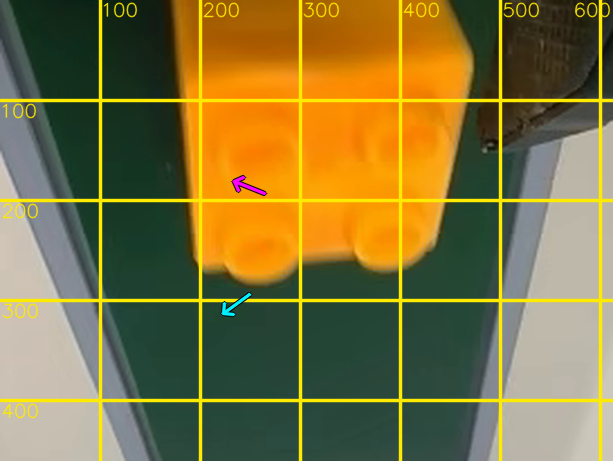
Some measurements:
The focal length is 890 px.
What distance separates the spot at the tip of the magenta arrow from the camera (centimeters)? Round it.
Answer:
10 cm.
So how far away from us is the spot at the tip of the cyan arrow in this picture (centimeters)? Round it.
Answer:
17 cm.
